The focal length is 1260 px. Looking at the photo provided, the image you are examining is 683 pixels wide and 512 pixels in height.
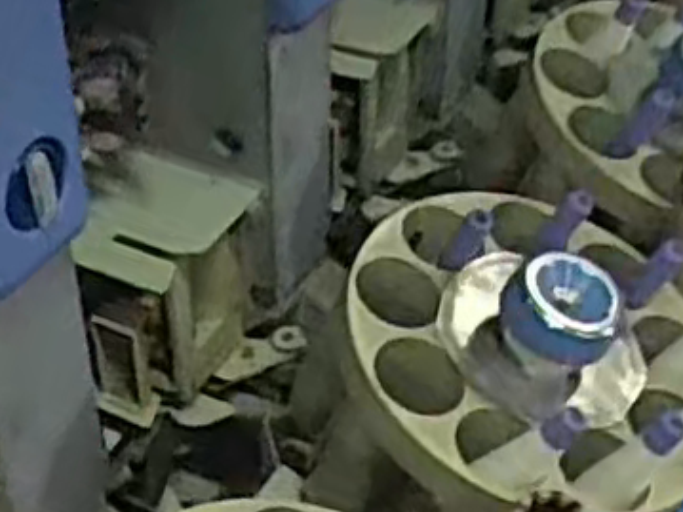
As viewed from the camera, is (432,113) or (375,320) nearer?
(375,320)

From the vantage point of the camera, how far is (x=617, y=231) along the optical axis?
0.918 m

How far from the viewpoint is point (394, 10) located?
1112 mm

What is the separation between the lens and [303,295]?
1.025m

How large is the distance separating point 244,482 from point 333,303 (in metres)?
0.177

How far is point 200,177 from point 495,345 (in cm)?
27.1

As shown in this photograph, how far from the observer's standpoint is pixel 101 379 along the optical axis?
96.5 centimetres

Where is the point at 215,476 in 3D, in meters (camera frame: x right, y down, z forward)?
(-0.106, 0.188, 1.066)

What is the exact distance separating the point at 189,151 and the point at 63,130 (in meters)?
0.304

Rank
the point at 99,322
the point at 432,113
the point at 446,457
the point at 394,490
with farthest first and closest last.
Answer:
the point at 432,113
the point at 99,322
the point at 394,490
the point at 446,457

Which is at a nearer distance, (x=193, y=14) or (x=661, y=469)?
(x=661, y=469)

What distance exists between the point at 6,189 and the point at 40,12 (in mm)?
91

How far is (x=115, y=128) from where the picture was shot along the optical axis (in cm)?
90.7

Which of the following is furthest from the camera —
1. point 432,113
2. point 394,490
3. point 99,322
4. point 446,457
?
point 432,113

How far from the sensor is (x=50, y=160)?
63.2 centimetres

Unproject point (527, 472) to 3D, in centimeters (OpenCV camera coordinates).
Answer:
(10.8, 12.7, 75.7)

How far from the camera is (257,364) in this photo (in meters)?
1.041

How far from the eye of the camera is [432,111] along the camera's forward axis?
4.030ft

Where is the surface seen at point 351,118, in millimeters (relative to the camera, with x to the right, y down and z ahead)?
(8, -124, 1158)

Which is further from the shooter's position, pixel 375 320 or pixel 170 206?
pixel 170 206

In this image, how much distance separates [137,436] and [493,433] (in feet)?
1.037

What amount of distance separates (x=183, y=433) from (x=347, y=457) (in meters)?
0.215

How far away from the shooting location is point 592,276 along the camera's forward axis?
808 mm
